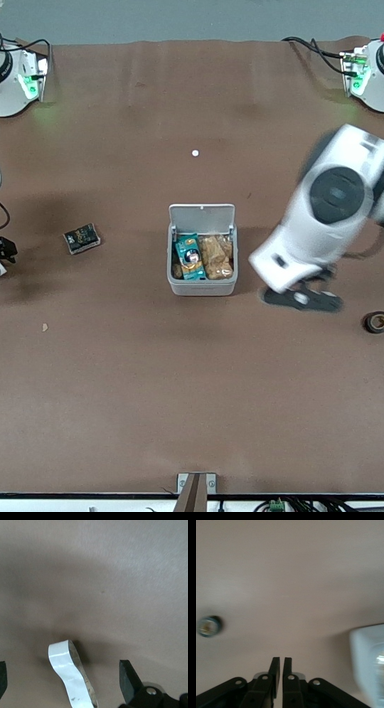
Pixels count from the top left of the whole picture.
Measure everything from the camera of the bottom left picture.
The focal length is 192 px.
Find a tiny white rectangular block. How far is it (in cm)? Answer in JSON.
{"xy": [71, 675], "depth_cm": 15.4}
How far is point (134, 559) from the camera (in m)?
0.153
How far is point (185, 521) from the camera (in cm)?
14.7
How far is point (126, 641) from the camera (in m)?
0.165
